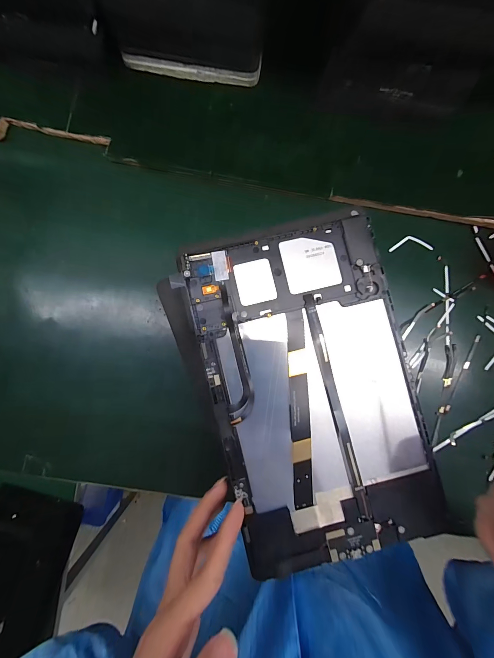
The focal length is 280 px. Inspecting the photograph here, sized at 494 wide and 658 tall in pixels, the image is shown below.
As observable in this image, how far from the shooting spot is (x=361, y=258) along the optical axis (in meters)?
0.21

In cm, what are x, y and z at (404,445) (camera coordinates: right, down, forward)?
(14.9, 11.1, 26.3)

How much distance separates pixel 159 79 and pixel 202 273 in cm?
28.2

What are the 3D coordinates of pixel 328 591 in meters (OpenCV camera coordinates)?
(0.076, 0.244, 0.258)

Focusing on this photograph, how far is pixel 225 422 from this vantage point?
0.20 m

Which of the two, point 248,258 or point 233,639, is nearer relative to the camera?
point 248,258

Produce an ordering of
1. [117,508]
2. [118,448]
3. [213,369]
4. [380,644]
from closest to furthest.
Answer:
1. [213,369]
2. [380,644]
3. [118,448]
4. [117,508]

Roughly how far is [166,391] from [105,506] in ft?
2.28

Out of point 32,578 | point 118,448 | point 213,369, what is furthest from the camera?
point 32,578

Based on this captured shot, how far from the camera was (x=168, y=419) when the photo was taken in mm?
304

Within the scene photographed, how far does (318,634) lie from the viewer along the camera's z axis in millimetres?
235

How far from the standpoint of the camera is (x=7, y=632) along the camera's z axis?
0.40 meters

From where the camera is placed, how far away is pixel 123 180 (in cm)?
31.2

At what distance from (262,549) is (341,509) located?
0.209 ft

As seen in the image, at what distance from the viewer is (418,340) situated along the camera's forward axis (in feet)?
1.05

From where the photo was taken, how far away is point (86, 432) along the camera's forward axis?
30.6cm

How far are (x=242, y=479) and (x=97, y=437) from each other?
19.2 cm

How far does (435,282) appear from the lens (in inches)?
12.79

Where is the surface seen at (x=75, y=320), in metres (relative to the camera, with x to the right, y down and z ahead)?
(-0.190, -0.010, 0.308)

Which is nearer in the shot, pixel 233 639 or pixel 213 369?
pixel 213 369

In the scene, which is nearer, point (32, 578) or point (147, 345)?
point (147, 345)

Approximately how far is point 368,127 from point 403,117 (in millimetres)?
38

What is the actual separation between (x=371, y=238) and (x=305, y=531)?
0.22 m
